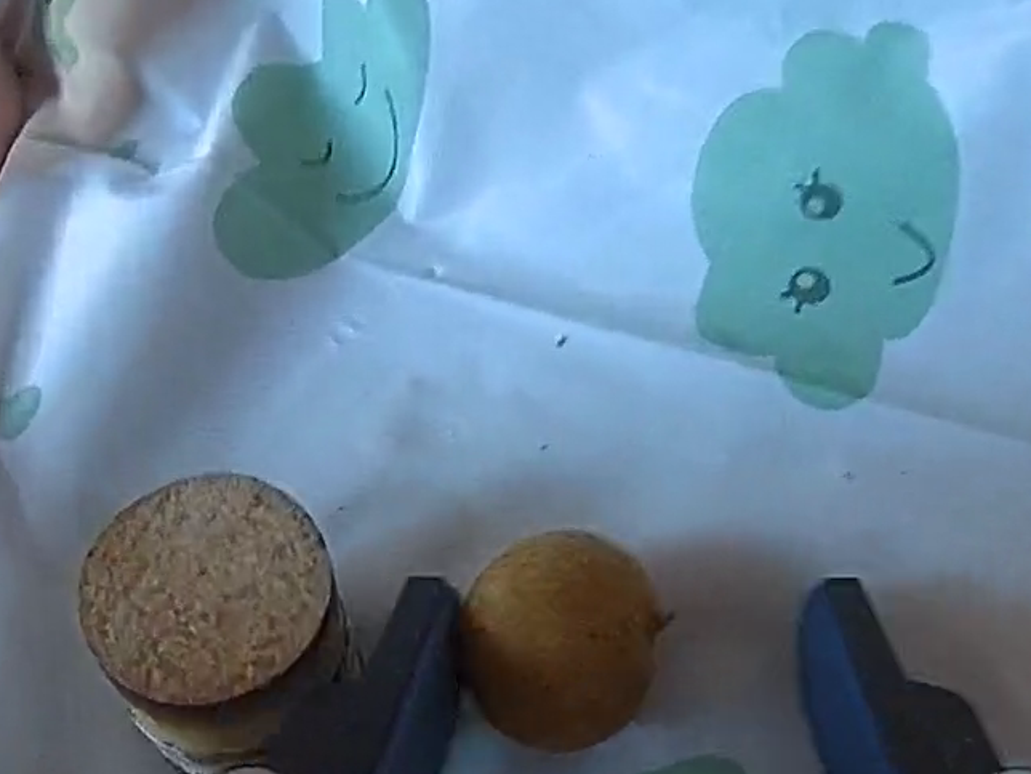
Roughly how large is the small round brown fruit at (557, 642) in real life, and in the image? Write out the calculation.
True span: about 2.7 cm
Endpoints: (533, 747), (584, 532)
Span in pixels = sqrt((584 - 533)^2 + (747 - 532)^2) = 221 px
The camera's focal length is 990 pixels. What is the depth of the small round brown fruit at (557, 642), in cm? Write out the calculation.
Depth = focal length * true span / span in pixels = 990 * 2.7 / 221 = 12.1 cm
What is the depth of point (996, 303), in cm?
15.0
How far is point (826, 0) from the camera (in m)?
0.158
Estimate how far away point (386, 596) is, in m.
0.134
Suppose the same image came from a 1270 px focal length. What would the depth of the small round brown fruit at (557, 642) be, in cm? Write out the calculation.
Depth = focal length * true span / span in pixels = 1270 * 2.7 / 221 = 15.5 cm
